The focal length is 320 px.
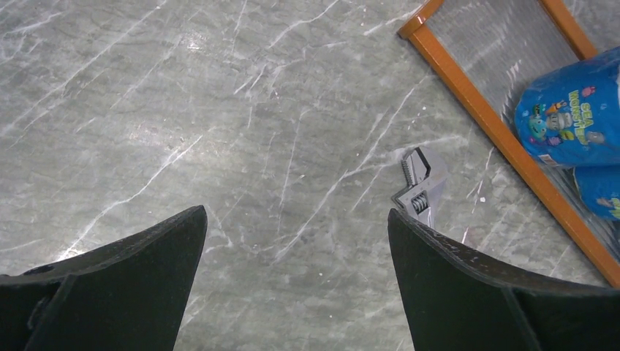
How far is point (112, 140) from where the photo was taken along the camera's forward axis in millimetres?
268

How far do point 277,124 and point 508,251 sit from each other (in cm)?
31.1

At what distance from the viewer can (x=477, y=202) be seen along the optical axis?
36.3 cm

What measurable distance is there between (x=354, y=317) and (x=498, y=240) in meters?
0.20

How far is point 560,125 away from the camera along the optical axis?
30.8 centimetres

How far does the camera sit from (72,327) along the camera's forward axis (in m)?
0.07

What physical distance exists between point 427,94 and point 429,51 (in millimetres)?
46

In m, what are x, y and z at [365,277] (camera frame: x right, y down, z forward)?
(0.058, 0.103, 0.326)

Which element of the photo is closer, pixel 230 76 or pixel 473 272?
pixel 473 272

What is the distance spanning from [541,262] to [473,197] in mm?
131

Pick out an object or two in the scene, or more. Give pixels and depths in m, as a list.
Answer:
- blue-wrapped rolls (570, 110): 0.296 m

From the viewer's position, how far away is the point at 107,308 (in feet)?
0.25

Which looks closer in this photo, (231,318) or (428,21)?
(231,318)

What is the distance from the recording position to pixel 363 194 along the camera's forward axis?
1.070 feet

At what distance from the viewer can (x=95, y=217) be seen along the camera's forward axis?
26.4 centimetres

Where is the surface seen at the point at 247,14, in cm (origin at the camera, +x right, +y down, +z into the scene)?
(-5.9, -15.5, 29.9)

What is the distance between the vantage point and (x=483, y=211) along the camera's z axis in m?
0.36

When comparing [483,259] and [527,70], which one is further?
[527,70]
